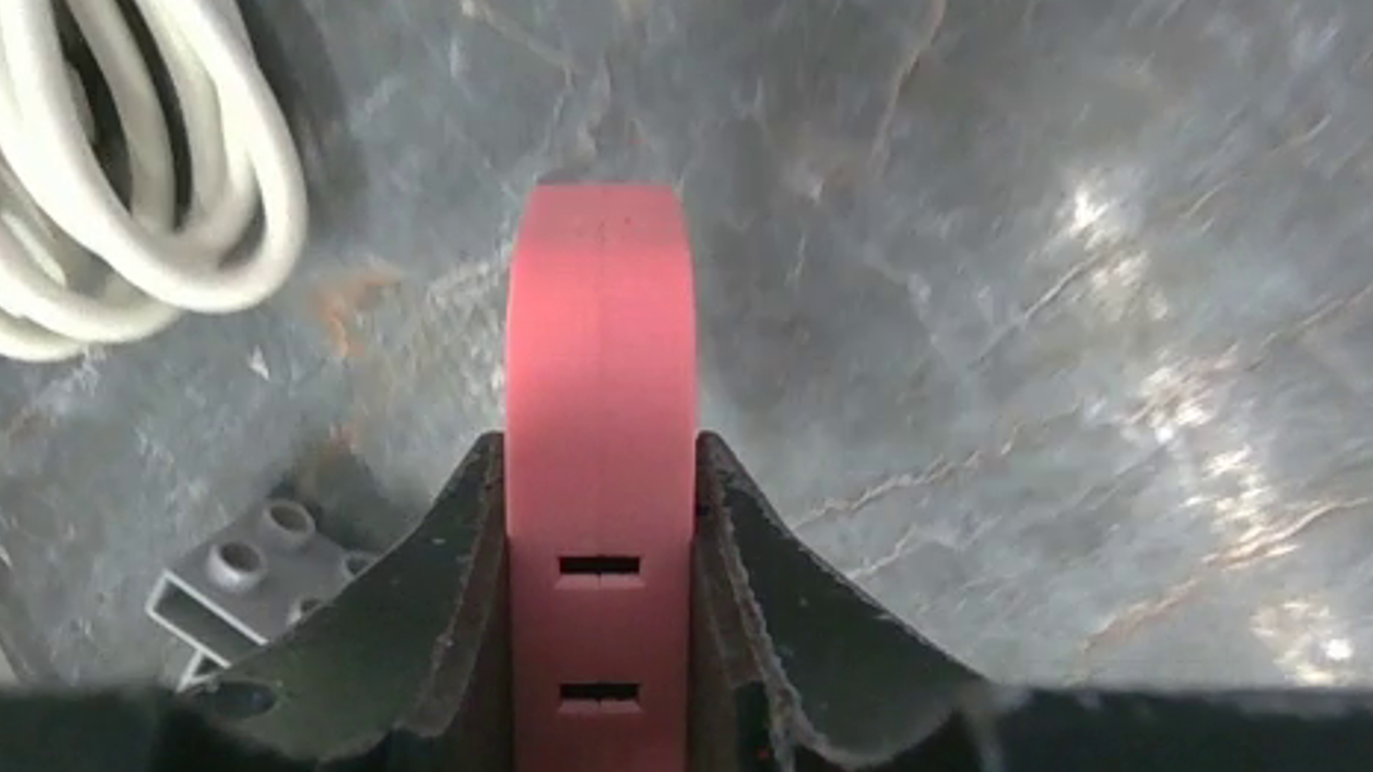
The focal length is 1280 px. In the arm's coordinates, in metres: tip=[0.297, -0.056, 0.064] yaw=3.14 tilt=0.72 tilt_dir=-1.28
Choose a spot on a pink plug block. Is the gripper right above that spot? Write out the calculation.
Pink plug block: pixel (605, 402)
Where the gripper would land: (692, 351)
Offset right in the picture ≈ 0.009 m, after correcting for the viewing angle (in raw pixels, the point is left of the landing spot)
Offset up in the picture ≈ 0.017 m, after correcting for the viewing angle (in raw pixels, the point is below the landing spot)
Picture right, in the arm's axes = (cos(yaw), sin(yaw)) = (cos(3.14), sin(3.14)) = (-1.000, 0.002)
Picture up, in the arm's axes = (-sin(yaw), cos(yaw)) = (-0.002, -1.000)
Move = offset right × picture right + offset up × picture up = 0.009 × (-1.000, 0.002) + 0.017 × (-0.002, -1.000) = (-0.009, -0.017) m
New position = tip + move = (0.297, -0.056) + (-0.009, -0.017) = (0.288, -0.073) m
Length of the move = √((-0.009)² + (-0.017)²) = 0.019 m
Lined up (within 0.02 m)? 0.019 < 0.02, so yes
